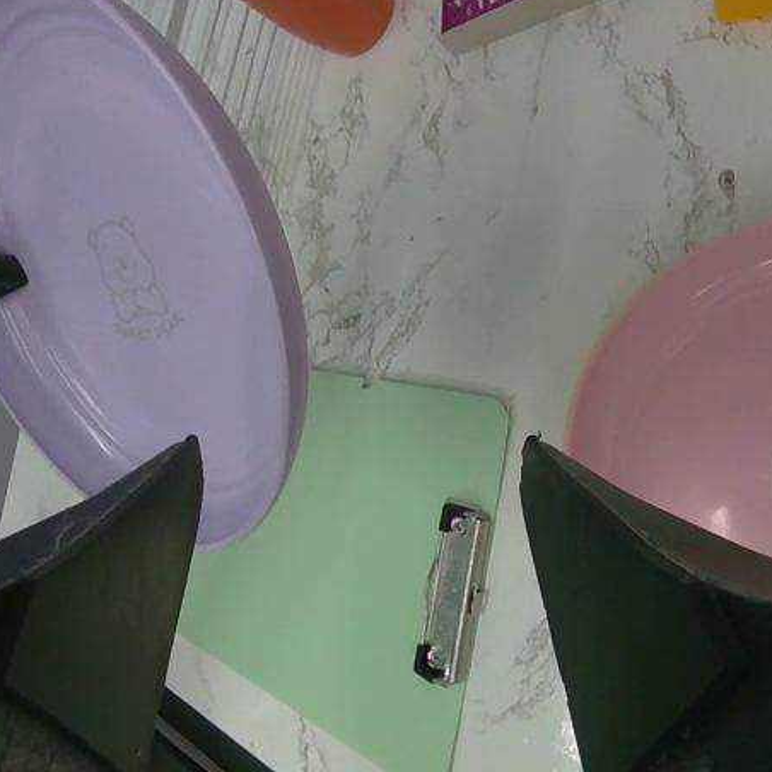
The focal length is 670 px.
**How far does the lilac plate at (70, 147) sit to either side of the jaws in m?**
0.10 metres left

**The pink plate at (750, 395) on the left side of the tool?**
no

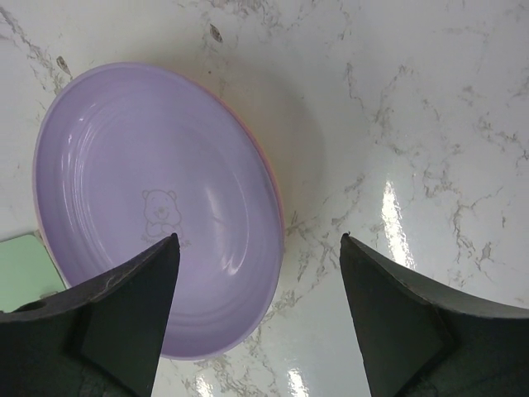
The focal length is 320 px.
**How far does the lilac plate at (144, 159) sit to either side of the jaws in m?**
0.09 metres left

